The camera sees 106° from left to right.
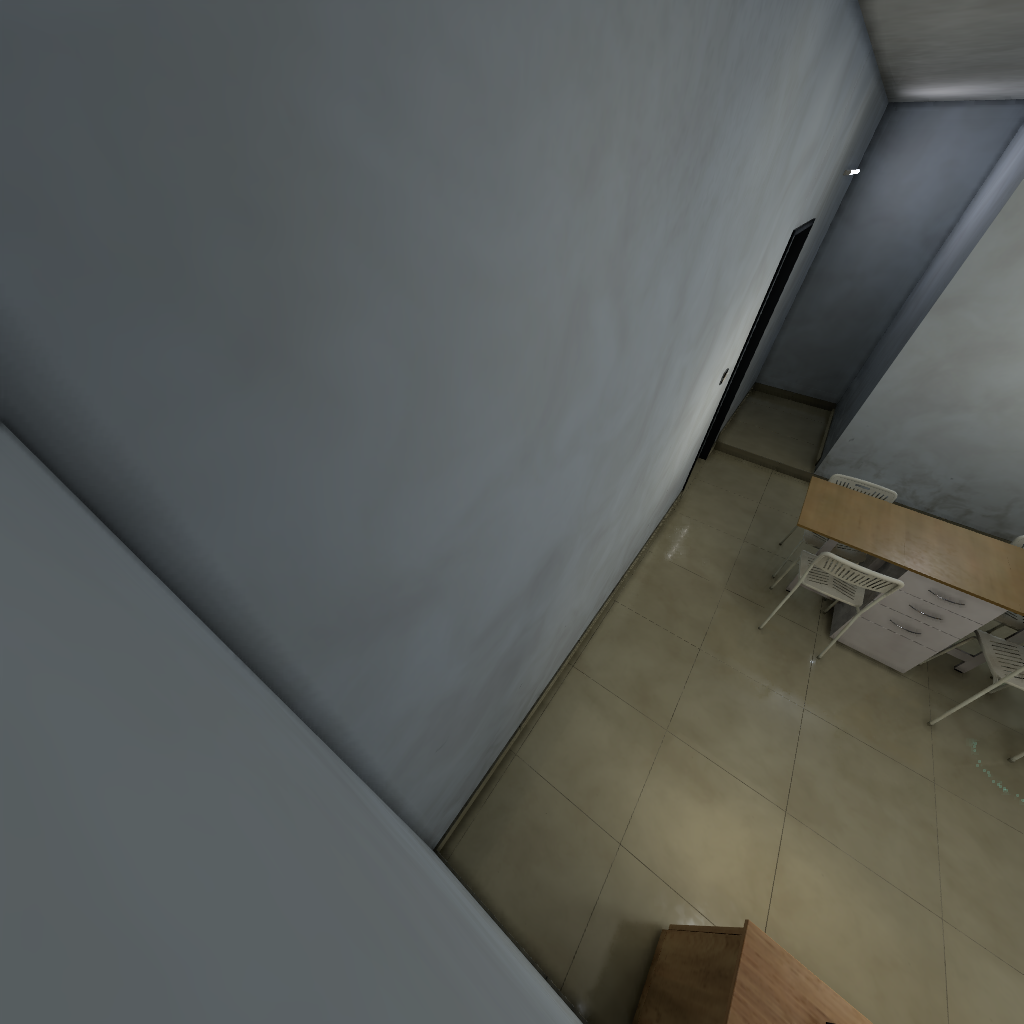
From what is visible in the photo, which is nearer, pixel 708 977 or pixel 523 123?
pixel 523 123

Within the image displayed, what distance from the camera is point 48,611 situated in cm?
7.5

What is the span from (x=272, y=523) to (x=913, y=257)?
5.77 metres

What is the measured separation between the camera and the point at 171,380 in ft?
0.90

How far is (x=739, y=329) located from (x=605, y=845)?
275.3 centimetres

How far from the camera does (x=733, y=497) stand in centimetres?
359.3

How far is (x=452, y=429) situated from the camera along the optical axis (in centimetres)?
54.7

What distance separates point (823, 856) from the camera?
1752 mm

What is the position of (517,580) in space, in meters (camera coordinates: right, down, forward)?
(0.015, 0.186, 1.037)

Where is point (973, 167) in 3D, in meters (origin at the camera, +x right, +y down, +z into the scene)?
(3.871, -2.890, 3.203)

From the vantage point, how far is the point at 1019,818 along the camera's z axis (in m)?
1.87

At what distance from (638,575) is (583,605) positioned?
1.06 meters

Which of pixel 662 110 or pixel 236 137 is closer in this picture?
pixel 236 137

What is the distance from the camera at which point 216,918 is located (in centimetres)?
4.8

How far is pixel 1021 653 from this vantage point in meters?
2.03

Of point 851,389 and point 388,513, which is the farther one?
point 851,389

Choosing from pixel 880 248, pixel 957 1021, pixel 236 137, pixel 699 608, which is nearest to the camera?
pixel 236 137

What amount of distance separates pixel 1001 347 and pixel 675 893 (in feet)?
12.98

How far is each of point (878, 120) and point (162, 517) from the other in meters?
5.59

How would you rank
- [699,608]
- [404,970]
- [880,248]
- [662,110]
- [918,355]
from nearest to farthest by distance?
[404,970]
[662,110]
[699,608]
[918,355]
[880,248]

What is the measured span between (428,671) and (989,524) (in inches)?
185.93

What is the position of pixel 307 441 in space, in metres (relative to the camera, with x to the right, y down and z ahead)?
(-0.202, -0.070, 0.378)

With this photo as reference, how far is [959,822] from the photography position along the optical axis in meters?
1.85
